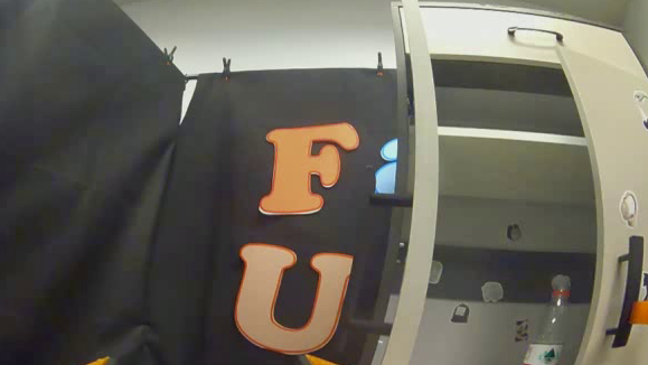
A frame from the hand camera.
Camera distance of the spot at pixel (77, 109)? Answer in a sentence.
The spot at pixel (77, 109) sits about 61.1 cm away.

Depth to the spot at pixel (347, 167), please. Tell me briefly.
94.7 cm.

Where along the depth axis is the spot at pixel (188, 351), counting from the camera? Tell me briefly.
80.0 cm.

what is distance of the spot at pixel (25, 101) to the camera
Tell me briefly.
Depth: 46.5 cm.

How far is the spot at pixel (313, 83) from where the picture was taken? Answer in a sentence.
That's 106.3 cm.

